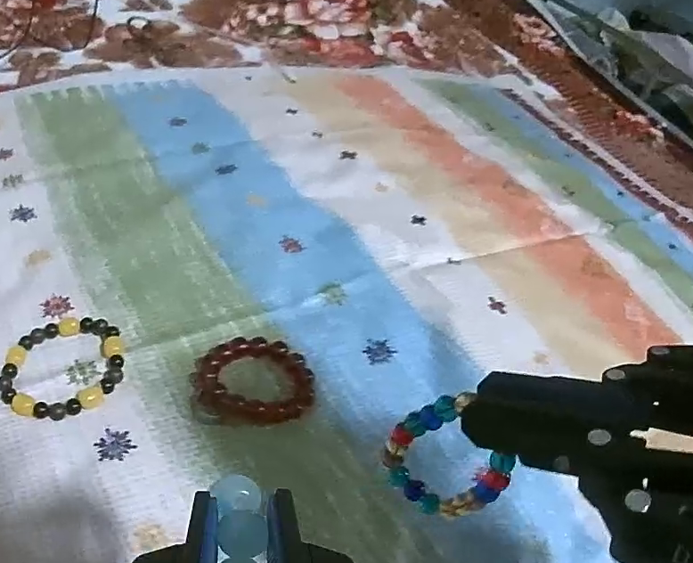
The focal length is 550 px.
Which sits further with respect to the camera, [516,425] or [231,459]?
[231,459]

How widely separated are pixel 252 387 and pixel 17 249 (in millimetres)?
213

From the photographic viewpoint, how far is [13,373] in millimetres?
279

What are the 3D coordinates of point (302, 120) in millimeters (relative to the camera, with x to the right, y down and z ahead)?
(-46, -193, 634)

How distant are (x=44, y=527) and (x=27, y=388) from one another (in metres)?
0.092

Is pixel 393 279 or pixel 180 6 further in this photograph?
pixel 180 6

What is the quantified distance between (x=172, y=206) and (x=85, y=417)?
0.721 feet

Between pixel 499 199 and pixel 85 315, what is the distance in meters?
0.475

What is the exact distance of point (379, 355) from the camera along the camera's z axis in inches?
14.97

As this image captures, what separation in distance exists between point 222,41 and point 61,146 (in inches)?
16.14

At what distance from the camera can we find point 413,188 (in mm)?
576

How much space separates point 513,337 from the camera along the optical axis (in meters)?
0.441

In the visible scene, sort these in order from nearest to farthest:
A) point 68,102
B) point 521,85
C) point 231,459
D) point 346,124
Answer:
point 231,459 → point 68,102 → point 346,124 → point 521,85

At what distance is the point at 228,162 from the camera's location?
520 mm

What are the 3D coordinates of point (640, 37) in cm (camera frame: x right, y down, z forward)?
(93.3, -77.9, 140.4)

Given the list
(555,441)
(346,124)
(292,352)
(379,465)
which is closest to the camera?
(555,441)

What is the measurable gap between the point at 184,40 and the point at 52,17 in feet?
0.722

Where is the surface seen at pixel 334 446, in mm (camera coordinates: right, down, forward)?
(-6, 97, 314)

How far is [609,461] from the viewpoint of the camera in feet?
0.436

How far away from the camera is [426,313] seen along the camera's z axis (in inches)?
16.81

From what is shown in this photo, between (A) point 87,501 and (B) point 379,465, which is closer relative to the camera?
(A) point 87,501

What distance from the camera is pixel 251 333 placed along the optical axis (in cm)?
36.3

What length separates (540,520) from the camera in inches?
12.06
